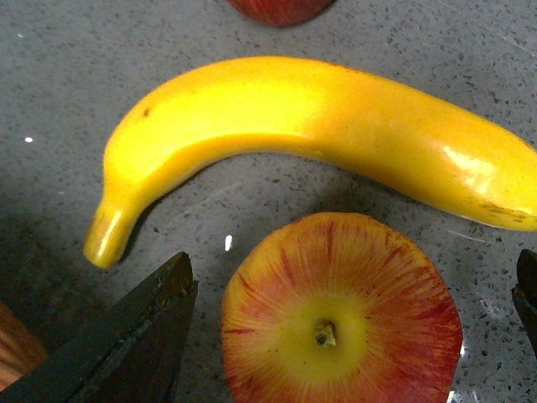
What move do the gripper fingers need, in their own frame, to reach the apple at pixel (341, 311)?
0.001 metres to the left, 0.008 metres down and 0.011 metres back.

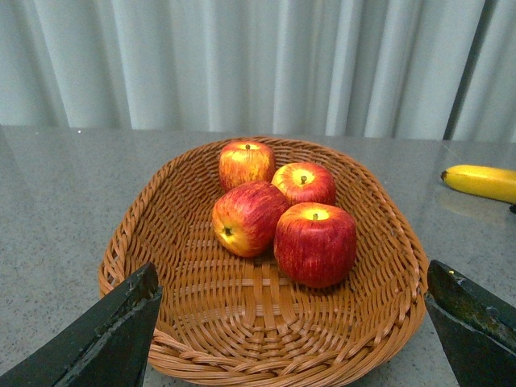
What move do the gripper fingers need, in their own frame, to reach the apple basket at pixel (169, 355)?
0.054 metres to the left, 0.083 metres down and 0.025 metres forward.

